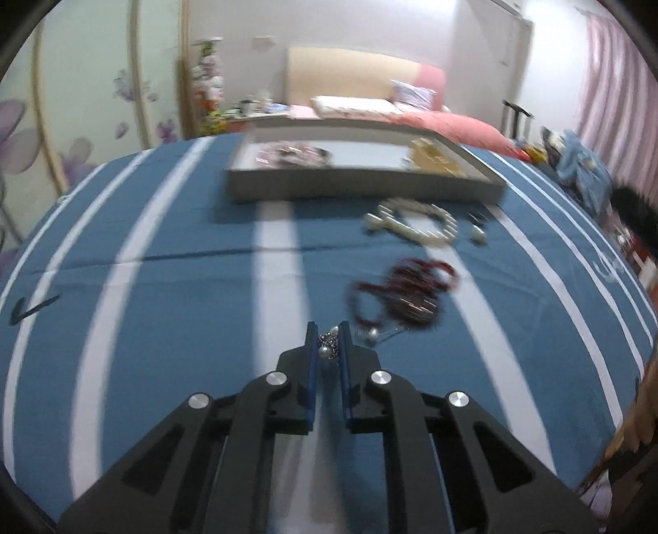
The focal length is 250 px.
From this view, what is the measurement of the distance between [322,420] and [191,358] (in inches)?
2.99

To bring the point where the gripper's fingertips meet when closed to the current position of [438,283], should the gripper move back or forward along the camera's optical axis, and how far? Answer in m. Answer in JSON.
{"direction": "forward", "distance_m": 0.036}

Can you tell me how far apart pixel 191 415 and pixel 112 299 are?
0.487ft

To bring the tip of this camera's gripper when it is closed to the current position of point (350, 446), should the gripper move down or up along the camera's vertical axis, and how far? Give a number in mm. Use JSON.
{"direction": "down", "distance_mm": 47}

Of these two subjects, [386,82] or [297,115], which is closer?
[297,115]

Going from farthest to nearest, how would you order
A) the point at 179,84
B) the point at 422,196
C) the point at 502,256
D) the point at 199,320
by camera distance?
the point at 179,84 → the point at 422,196 → the point at 502,256 → the point at 199,320

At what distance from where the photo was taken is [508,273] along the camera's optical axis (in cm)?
18.0

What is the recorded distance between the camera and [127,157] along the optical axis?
346mm

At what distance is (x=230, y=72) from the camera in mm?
1496

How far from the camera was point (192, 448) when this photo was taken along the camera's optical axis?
0.041m

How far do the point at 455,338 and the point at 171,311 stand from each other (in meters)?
0.177

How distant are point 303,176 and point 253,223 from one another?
6.2 centimetres

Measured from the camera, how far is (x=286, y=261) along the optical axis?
0.173m

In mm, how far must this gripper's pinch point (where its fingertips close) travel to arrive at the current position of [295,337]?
18

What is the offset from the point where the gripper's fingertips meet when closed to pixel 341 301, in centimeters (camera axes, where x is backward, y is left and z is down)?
(-2.2, -0.8, -1.4)

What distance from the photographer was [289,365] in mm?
83

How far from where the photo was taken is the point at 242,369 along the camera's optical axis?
0.383 feet

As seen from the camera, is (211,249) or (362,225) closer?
(211,249)

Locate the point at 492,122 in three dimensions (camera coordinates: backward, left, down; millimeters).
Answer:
(-2116, -1919, -1703)

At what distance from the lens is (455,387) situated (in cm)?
11.4

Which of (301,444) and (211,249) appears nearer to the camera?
(301,444)

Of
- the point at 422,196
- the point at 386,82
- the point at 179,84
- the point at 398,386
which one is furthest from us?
the point at 386,82

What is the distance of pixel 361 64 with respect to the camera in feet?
5.254

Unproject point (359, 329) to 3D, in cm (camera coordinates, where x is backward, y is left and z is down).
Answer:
(-14.0, -1.8, 3.5)

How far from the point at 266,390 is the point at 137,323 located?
12.1 cm

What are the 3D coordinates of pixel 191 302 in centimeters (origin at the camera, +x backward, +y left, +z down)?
(-14.2, 8.7, 2.2)

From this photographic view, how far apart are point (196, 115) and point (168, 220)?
82.81 inches
